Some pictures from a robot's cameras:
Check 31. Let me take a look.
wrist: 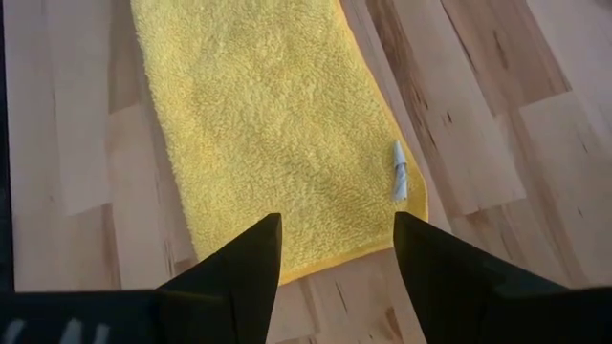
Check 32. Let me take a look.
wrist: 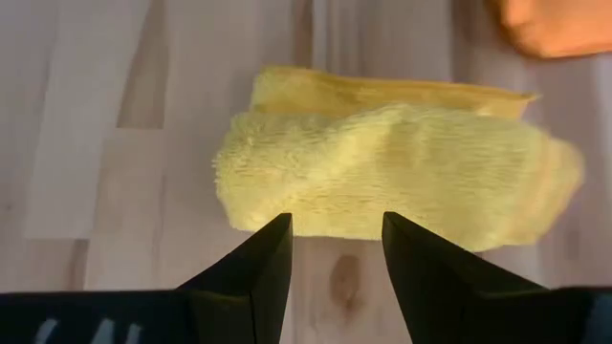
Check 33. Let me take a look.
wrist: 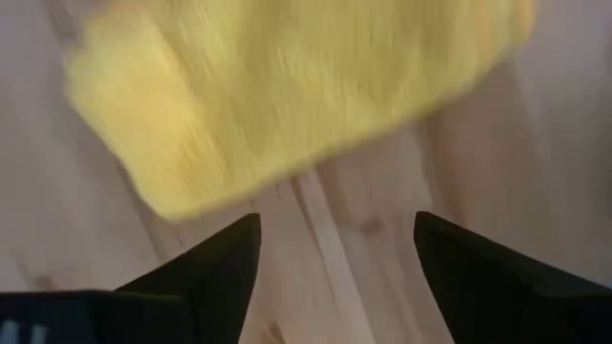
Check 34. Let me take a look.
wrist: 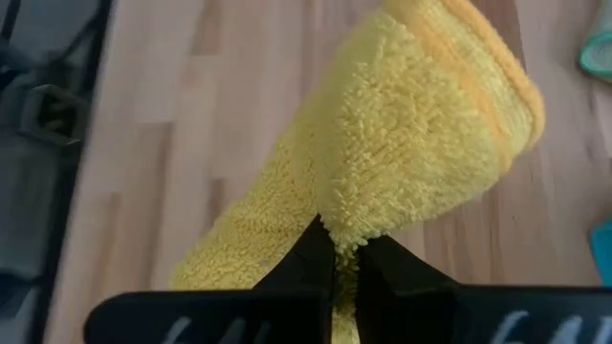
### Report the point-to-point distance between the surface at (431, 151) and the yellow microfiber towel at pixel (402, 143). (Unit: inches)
0.4

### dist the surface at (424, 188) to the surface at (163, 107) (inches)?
11.1

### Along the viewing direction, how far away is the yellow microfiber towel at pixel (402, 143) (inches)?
3.5

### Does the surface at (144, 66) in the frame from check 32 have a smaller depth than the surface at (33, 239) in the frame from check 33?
nope

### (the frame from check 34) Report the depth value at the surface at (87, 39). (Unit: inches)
13.3

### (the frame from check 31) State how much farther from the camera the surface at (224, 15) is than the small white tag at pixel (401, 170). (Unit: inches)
1.8

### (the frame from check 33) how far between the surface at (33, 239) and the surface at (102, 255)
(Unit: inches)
1.7

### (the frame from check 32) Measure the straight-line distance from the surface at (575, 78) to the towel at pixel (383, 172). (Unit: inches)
5.7

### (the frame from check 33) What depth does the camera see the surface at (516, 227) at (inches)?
4.9

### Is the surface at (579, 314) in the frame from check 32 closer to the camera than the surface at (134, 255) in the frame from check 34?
yep

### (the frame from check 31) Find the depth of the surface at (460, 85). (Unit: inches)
7.3

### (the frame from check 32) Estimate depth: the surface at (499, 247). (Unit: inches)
6.8

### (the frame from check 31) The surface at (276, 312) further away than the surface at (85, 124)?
nope

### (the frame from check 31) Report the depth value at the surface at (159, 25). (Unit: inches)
9.2

